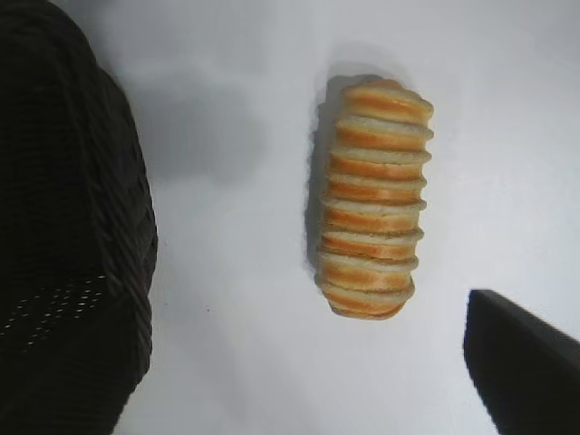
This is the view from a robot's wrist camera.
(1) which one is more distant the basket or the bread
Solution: the basket
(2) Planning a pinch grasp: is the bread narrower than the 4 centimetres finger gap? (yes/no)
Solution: no
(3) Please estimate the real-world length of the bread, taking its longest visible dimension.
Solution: 13.9 centimetres
